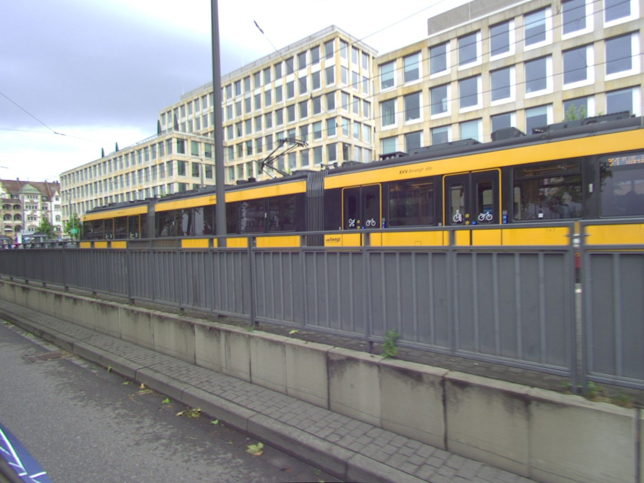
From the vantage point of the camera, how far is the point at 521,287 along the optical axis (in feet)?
7.90

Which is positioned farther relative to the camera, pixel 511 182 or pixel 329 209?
pixel 329 209

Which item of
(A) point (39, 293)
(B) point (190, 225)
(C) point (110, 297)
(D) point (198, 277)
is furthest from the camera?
(B) point (190, 225)

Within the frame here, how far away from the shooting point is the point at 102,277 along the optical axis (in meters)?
6.51

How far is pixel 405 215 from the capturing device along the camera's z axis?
47.6 ft

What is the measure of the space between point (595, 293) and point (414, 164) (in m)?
9.75

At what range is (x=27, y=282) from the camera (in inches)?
383

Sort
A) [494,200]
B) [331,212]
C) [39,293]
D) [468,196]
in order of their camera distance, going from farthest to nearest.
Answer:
[331,212] > [468,196] > [494,200] > [39,293]

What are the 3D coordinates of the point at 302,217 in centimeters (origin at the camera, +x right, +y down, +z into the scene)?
(-67, -81, 1432)

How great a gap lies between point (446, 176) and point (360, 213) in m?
4.85

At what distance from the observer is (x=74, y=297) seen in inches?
282

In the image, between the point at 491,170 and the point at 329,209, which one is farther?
the point at 329,209

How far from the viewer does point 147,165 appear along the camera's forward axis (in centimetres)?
7419

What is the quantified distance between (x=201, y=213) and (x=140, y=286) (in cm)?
1637

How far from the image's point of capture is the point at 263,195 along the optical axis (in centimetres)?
1579

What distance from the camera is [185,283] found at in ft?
15.9

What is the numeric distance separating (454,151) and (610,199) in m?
3.82

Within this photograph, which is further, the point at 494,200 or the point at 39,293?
the point at 494,200

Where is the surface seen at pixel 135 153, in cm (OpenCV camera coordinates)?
(-3564, -1631, 7709)

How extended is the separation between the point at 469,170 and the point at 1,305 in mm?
12091

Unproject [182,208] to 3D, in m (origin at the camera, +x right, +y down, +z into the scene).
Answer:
(-6.89, -1.60, 19.81)

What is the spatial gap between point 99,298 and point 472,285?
6.18 m

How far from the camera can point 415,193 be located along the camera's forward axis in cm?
1323
